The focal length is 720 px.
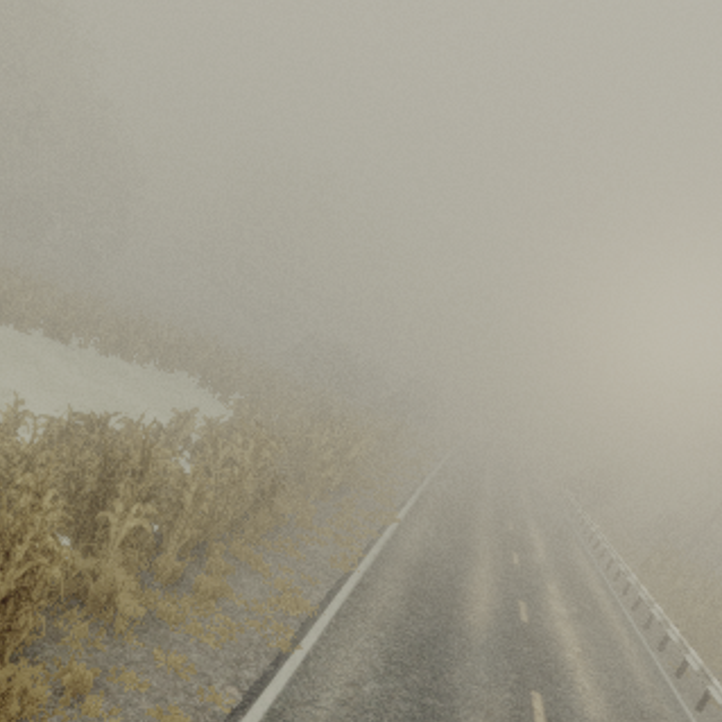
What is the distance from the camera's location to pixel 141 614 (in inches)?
338

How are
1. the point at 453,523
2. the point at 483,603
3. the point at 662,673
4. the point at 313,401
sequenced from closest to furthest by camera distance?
the point at 483,603, the point at 662,673, the point at 453,523, the point at 313,401

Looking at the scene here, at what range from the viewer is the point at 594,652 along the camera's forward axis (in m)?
16.8

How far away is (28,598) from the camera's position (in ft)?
21.5

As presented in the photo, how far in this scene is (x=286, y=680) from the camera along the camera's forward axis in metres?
9.09

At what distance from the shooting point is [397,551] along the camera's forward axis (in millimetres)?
18011

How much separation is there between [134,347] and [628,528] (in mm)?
33954

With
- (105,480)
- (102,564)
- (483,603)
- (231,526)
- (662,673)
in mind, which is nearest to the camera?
(102,564)

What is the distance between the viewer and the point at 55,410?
19945 mm

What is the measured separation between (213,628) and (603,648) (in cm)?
1135

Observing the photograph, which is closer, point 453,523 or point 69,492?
point 69,492

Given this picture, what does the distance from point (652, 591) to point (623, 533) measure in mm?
16792

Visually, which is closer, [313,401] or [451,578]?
[451,578]

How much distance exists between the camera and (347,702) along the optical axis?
30.1ft

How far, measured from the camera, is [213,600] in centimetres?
1039

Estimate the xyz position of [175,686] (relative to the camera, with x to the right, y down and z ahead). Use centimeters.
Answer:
(-220, 389, 798)

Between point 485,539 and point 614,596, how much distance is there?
4.85 meters

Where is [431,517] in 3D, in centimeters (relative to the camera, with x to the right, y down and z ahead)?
(214, 525, 2408)

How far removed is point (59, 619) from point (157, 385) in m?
22.7

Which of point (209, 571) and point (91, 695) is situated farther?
point (209, 571)

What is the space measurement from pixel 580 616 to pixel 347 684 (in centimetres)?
1176
